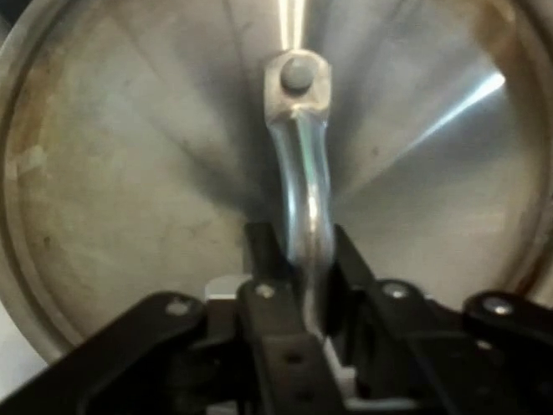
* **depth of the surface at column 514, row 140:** 195 mm
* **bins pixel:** not in frame
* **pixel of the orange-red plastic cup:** not in this picture
